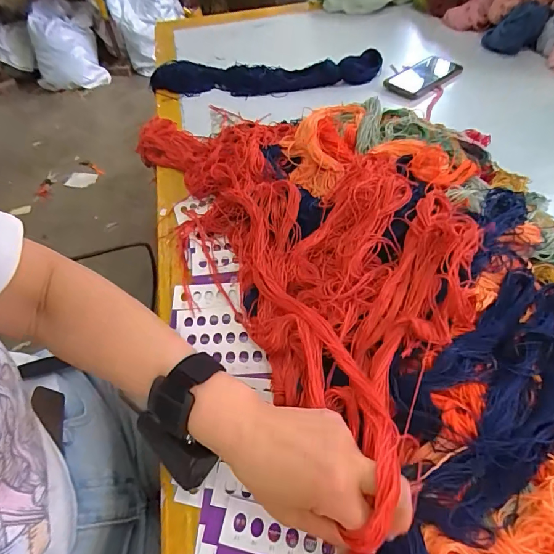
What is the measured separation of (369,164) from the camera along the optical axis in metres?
0.413

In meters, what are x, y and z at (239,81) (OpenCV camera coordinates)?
(-0.076, -0.397, 0.751)

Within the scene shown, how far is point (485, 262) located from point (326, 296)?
0.148m

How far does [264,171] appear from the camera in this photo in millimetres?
484

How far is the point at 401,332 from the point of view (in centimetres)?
32.1

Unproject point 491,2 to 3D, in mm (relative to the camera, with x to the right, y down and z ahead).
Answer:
(462, -592, 811)

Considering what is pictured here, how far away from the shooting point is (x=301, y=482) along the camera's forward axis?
0.235m

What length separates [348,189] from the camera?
0.383 metres

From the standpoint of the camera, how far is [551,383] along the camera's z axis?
298mm

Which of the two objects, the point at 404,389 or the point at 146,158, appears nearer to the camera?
the point at 404,389

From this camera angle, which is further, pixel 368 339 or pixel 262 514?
pixel 368 339

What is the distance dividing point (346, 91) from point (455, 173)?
39.6 cm

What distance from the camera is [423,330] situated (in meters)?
0.313

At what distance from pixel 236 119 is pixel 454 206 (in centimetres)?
43.4

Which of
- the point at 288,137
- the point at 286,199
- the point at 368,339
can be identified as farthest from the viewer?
the point at 288,137

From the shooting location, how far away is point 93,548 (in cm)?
32.0

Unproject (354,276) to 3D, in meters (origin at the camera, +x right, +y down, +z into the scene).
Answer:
(0.072, -0.001, 0.352)

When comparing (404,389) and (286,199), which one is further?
(286,199)

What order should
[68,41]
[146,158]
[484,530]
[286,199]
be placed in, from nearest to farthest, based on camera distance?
1. [484,530]
2. [286,199]
3. [146,158]
4. [68,41]

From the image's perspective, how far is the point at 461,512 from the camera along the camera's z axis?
0.265m

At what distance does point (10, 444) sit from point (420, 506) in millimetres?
273

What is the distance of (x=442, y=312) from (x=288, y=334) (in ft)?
0.443

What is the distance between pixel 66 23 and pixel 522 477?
2.940m
